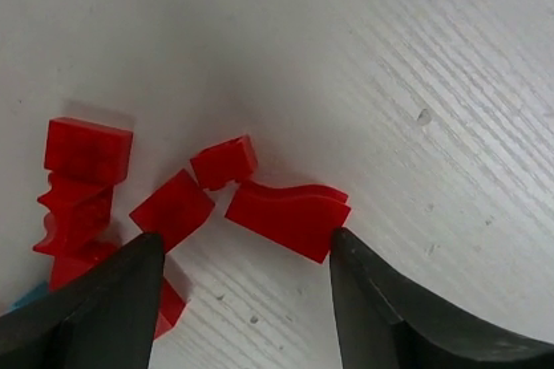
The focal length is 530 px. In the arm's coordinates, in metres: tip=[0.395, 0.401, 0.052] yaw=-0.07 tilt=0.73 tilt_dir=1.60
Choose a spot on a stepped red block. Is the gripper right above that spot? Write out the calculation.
Stepped red block: at (298, 217)
Where the gripper would land: (249, 235)
Error right in the image ≈ 0.015 m
Error up in the image ≈ 0.006 m
Image right, in the arm's axes = (cos(yaw), sin(yaw)) = (cos(-0.07), sin(-0.07)) = (0.998, -0.070)
Image up, in the arm's axes = (-sin(yaw), cos(yaw)) = (0.070, 0.998)
Move = error right * image right + error up * image up = 0.015 * (0.998, -0.070) + 0.006 * (0.070, 0.998) = (0.015, 0.005) m
Target = tip + move = (0.395, 0.401) + (0.015, 0.005) = (0.410, 0.406) m
Distance to move = sqrt(0.015^2 + 0.005^2) = 0.016 m
Lined up (within 0.02 m)? 0.016 < 0.02, so yes
